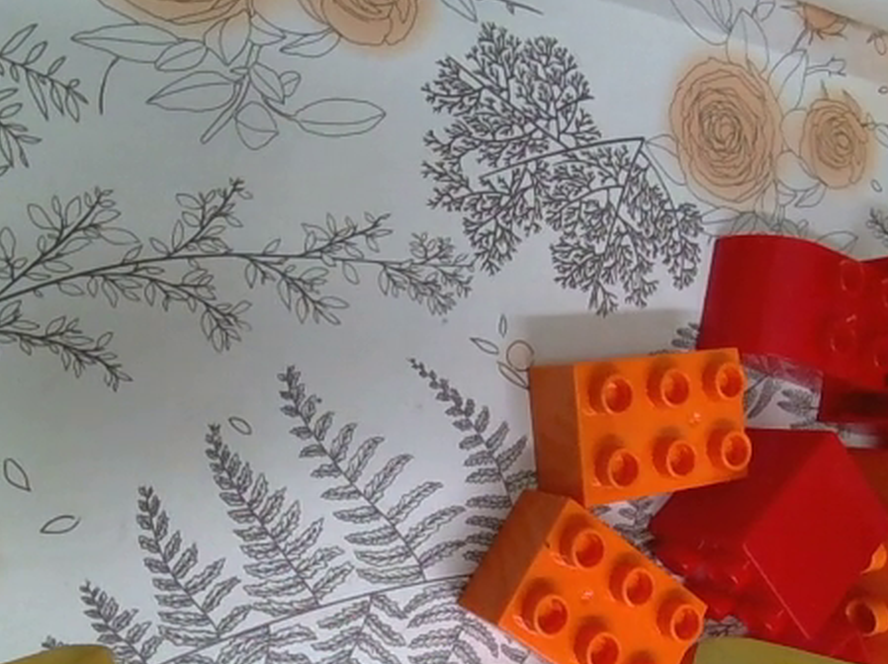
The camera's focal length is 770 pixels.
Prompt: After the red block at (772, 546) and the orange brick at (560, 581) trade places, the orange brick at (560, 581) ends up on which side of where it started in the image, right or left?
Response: Right

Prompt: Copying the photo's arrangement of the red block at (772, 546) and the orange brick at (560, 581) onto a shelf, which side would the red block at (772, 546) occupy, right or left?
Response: Right

